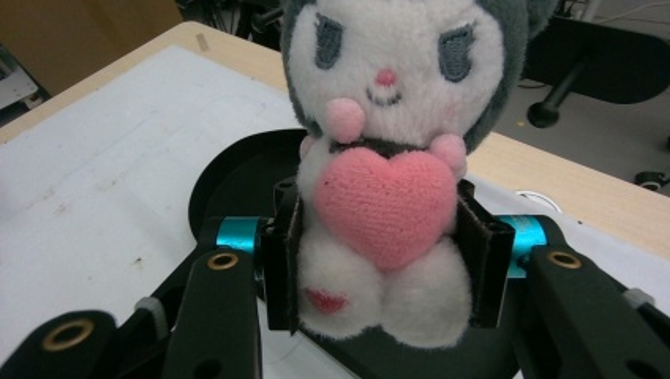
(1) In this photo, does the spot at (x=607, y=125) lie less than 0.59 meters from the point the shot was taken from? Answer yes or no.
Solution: no
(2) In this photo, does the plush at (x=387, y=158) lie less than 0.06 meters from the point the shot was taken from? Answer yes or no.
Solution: no
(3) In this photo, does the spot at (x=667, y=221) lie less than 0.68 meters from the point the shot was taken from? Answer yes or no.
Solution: yes
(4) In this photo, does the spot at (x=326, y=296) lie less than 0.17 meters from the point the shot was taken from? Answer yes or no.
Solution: yes
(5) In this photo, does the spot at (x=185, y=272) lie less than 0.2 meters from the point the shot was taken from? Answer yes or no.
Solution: yes
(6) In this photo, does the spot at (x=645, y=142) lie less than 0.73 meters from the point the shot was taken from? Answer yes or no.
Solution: no
